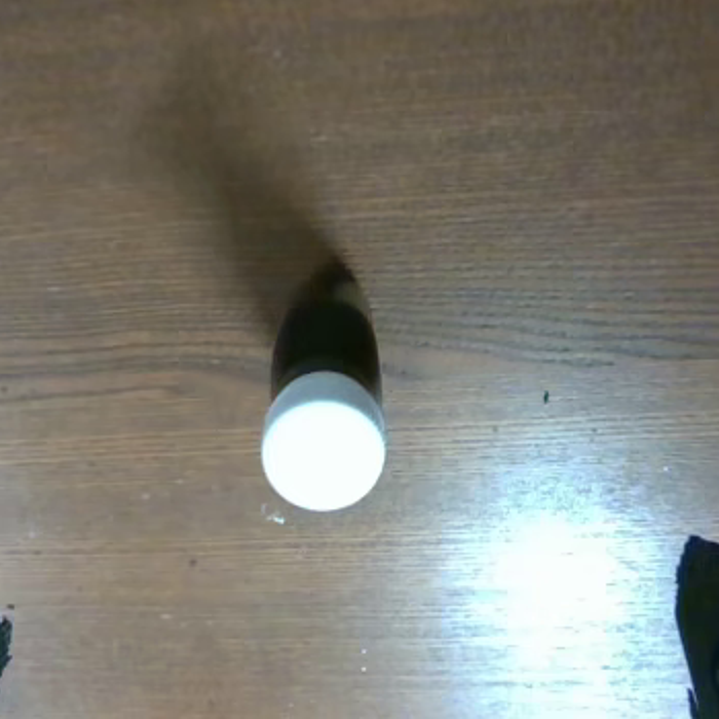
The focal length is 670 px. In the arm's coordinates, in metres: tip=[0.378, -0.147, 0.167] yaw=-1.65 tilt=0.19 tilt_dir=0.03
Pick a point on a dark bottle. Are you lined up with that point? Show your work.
Dark bottle: pixel (325, 442)
Going straight down, the gripper lands at: (311, 437)
Gap right in the image ~ 0.003 m
Gap up in the image ~ -0.002 m
Image right, in the arm's axes = (cos(yaw), sin(yaw)) = (cos(-1.65), sin(-1.65)) = (-0.079, -0.997)
Image up, in the arm's axes = (-sin(yaw), cos(yaw)) = (0.997, -0.079)
Move = gap right * image right + gap up * image up = 0.003 * (-0.079, -0.997) + (-0.002) * (0.997, -0.079) = (-0.002, -0.003) m
Target = tip + move = (0.378, -0.147) + (-0.002, -0.003) = (0.376, -0.150) m
Distance to move = sqrt((-0.002)**2 + (-0.003)**2) = 0.004 m
Lined up (within 0.02 m)? 0.004 < 0.02, so yes
